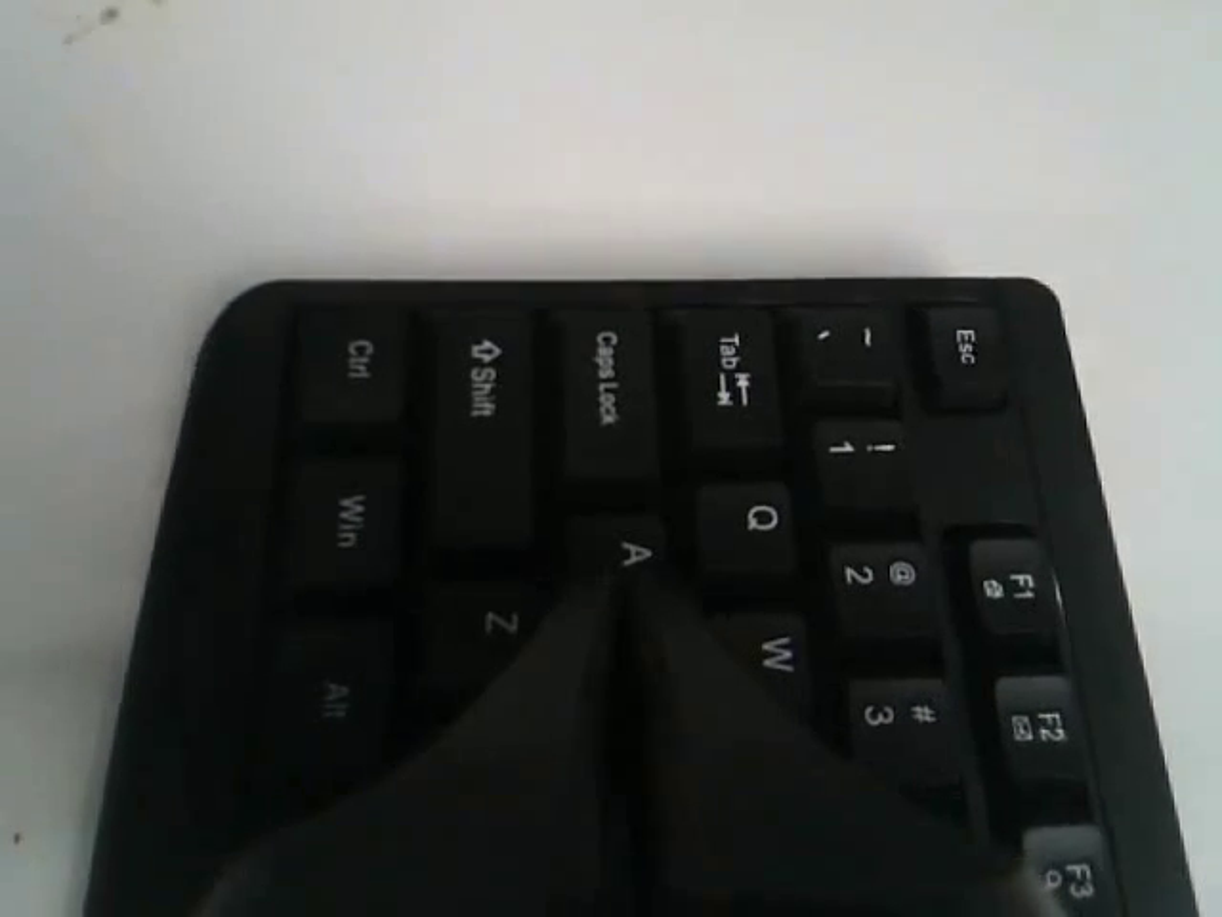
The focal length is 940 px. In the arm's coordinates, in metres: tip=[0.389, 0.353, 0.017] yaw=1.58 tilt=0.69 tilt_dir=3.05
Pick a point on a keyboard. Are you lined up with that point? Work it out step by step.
Keyboard: at (413, 411)
Spot straight below the gripper: (602, 692)
Error right in the picture ≈ -0.031 m
Error up in the picture ≈ 0.038 m
Picture right, in the arm's axes = (cos(yaw), sin(yaw)) = (cos(1.58), sin(1.58)) = (-0.009, 1.000)
Picture up, in the arm's axes = (-sin(yaw), cos(yaw)) = (-1.000, -0.009)
Move = error right × picture right + error up × picture up = -0.031 × (-0.009, 1.000) + 0.038 × (-1.000, -0.009) = (-0.038, -0.031) m
Goal = tip + move = (0.389, 0.353) + (-0.038, -0.031) = (0.351, 0.322) m
Distance to move = √((-0.038)² + (-0.031)²) = 0.049 m
Lined up (within 0.02 m)? 0.049 ≥ 0.02, so no
